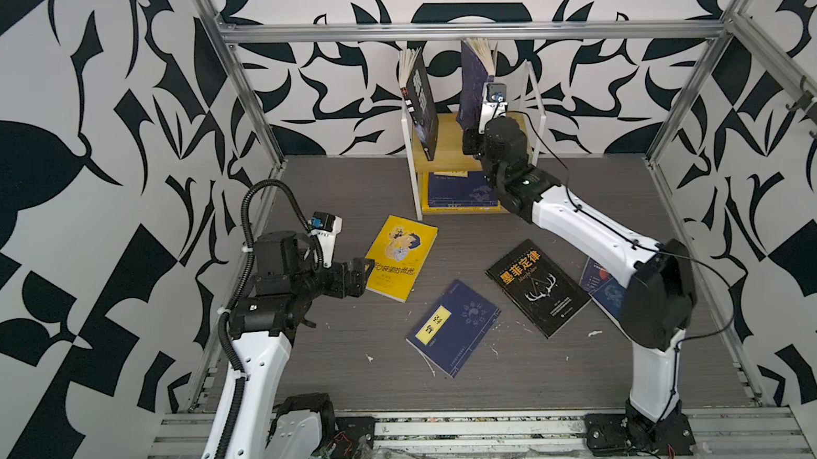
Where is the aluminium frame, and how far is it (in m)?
(234, 33), 0.951 m
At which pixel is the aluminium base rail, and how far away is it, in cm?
(756, 436), 77.4 cm
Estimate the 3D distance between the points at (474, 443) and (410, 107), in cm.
66.9
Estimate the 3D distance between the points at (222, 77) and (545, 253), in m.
0.94
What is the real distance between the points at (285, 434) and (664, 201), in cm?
112.6
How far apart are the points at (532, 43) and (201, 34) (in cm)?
79.8
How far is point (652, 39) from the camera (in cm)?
99.9
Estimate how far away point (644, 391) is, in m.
0.63
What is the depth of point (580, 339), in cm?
88.5
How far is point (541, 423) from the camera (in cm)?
78.1
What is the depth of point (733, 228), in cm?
94.4
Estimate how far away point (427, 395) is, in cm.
80.7
